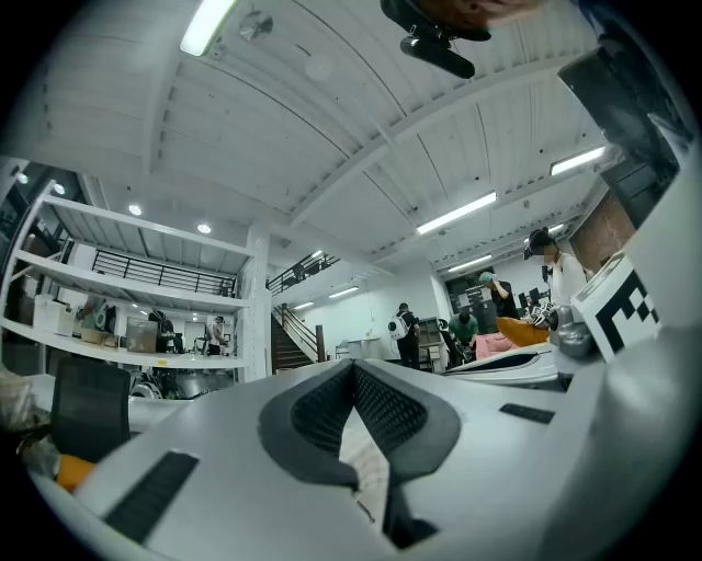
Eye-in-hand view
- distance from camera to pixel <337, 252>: 2.98m
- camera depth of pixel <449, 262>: 4.37m
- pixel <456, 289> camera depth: 5.44m
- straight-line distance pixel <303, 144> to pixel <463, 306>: 6.33m
